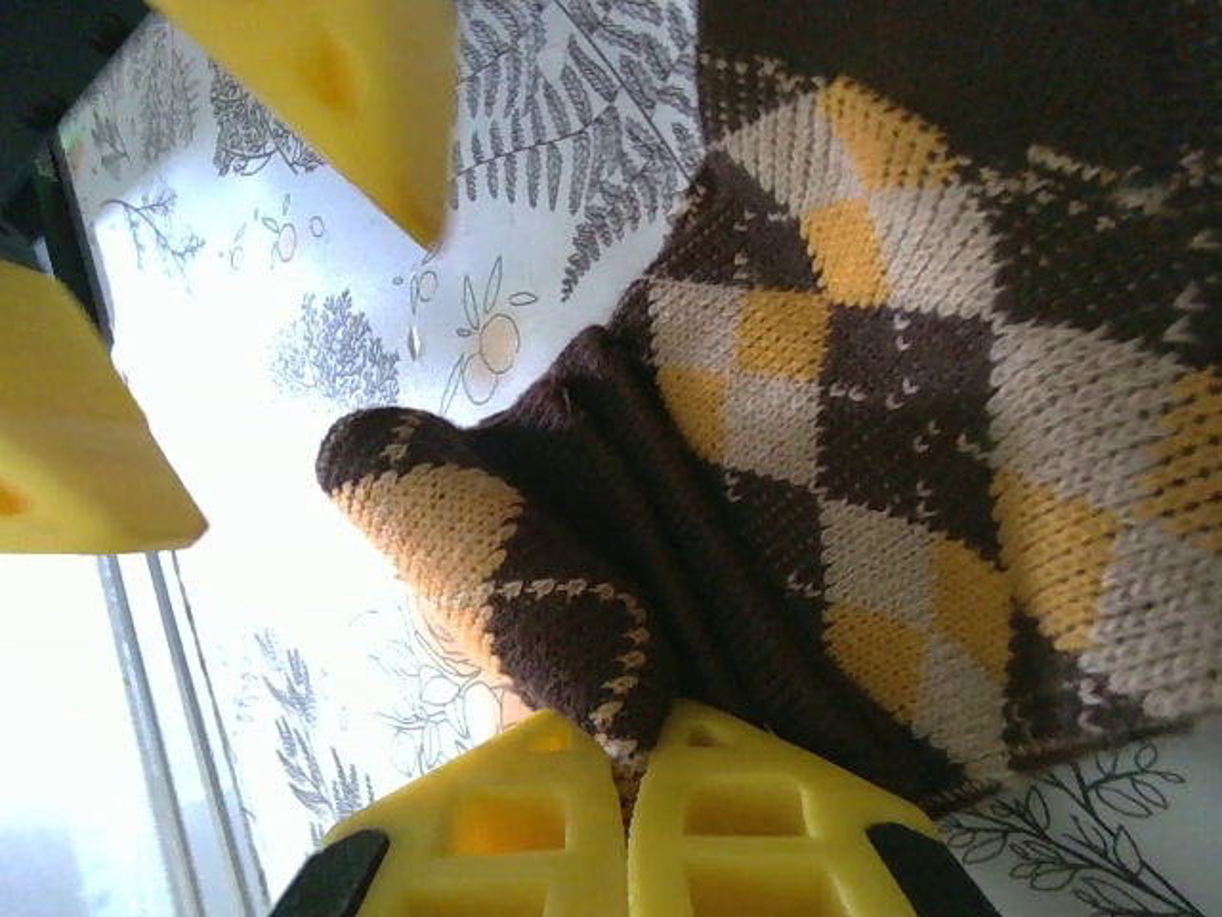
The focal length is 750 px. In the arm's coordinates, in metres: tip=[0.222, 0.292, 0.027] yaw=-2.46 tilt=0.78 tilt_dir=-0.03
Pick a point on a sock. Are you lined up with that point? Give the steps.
Sock: at (571, 572)
Where the gripper would land, going straight down: (702, 706)
Error right in the picture ≈ 0.003 m
Error up in the picture ≈ 0.022 m
Picture right, in the arm's axes = (cos(yaw), sin(yaw)) = (cos(-2.46), sin(-2.46)) = (-0.777, -0.630)
Picture up, in the arm's axes = (-sin(yaw), cos(yaw)) = (0.630, -0.777)
Move = error right × picture right + error up × picture up = 0.003 × (-0.777, -0.630) + 0.022 × (0.630, -0.777) = (0.012, -0.019) m
Goal = tip + move = (0.222, 0.292) + (0.012, -0.019) = (0.234, 0.273) m
Length of the move = √(0.012² + (-0.019)²) = 0.022 m
Lined up (within 0.02 m)? 0.022 ≥ 0.02, so no
